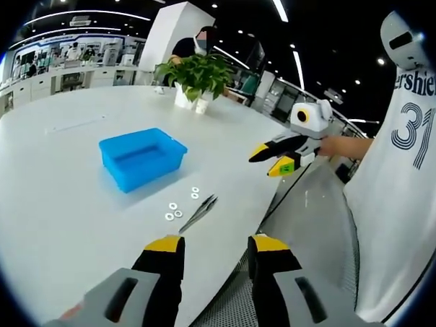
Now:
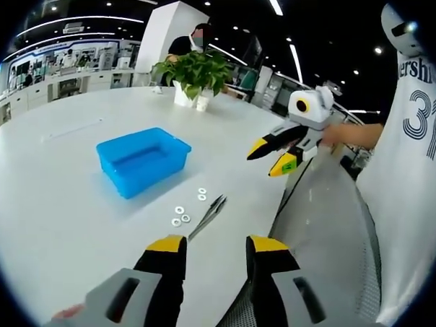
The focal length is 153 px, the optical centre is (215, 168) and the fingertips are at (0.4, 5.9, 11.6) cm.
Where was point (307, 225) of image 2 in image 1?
[297, 225]
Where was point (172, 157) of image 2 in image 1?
[170, 156]
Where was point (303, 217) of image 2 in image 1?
[294, 218]
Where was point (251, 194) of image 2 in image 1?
[243, 196]
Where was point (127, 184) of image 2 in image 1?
[126, 179]
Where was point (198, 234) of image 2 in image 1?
[188, 229]
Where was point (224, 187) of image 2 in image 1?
[217, 187]
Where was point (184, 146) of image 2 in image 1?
[180, 148]
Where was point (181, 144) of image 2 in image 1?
[178, 145]
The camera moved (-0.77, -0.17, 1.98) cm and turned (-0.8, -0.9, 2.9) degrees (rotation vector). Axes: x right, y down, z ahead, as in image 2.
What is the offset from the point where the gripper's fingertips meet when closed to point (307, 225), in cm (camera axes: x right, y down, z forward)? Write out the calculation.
Match in image 1: (297, 225)
Lens distortion: too large to triangulate
Estimated depth ~ 24.7 cm
Right of the camera ~ 18.1 cm
Down from the camera ~ 11.3 cm
From the fingertips = (right, down, depth) - fingertips = (18.1, 11.3, 24.7) - (0.4, 5.9, 11.6) = (17.7, 5.4, 13.1) cm
Between the fingers? no
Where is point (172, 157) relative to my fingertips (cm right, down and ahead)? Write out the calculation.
Match in image 1: (170, 156)
Lens distortion: small
With the camera's turn undone = (170, 156) rotated by (0.8, 0.9, -2.9) degrees = (172, 156)
Shift in y = 156 - 157 = -1 px, too small to triangulate
Estimated depth ~ 27.5 cm
Right of the camera ~ -7.9 cm
Down from the camera ~ -2.1 cm
From the fingertips = (right, down, depth) - fingertips = (-7.9, -2.1, 27.5) - (0.4, 5.9, 11.6) = (-8.3, -8.0, 15.9) cm
Between the fingers? no
